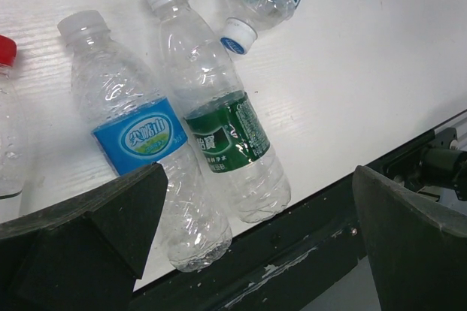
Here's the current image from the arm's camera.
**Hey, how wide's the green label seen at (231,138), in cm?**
Probably around 5.6 centimeters.

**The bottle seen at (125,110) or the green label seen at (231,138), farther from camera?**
The green label.

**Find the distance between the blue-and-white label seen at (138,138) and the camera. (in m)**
The camera is 0.238 meters from the blue-and-white label seen at (138,138).

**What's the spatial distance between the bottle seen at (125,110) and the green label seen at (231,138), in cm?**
It comes to 8.8 centimeters.

